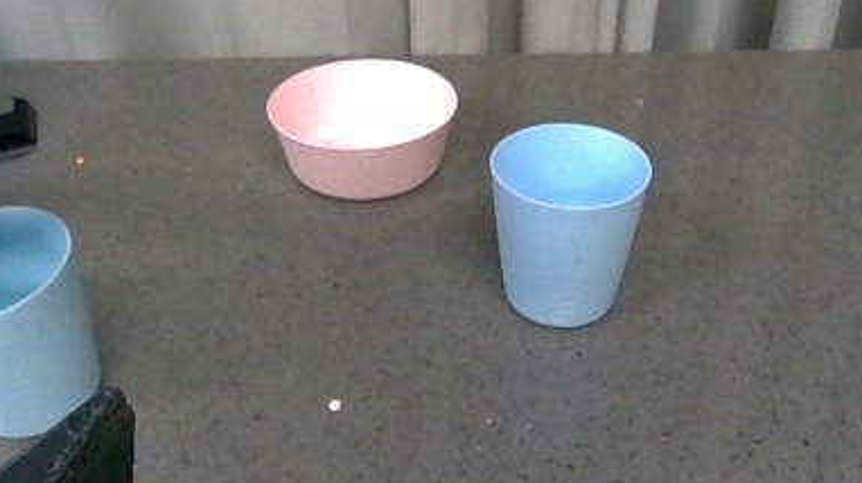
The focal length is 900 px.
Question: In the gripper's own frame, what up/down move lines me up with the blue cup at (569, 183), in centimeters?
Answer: down by 15.9

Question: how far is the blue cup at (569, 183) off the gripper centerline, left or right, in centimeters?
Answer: right by 6.6

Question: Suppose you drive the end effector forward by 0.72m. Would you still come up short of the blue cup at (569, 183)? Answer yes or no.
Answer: no

